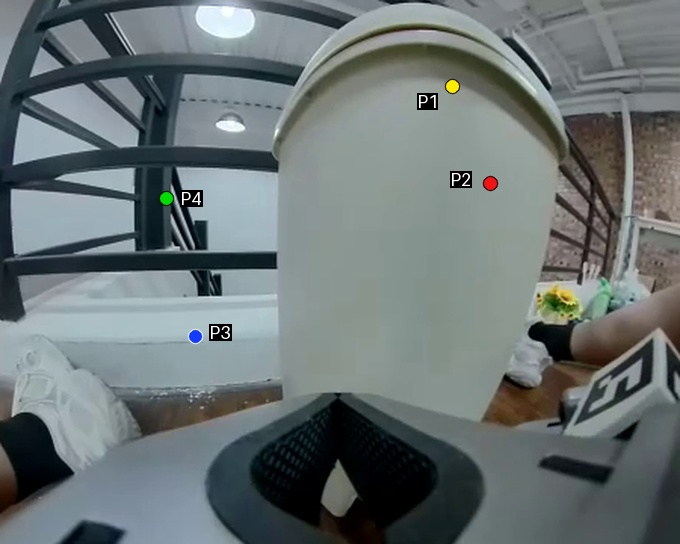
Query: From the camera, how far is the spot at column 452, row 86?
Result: 85 mm, roughly.
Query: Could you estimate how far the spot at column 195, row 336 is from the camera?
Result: It's 313 mm away.
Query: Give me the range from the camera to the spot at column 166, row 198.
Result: It's about 1108 mm away.
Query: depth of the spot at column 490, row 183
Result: That's 113 mm.
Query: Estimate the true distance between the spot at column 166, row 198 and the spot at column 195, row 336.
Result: I get 1236 mm.
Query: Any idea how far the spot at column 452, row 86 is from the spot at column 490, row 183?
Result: Somewhere around 56 mm.
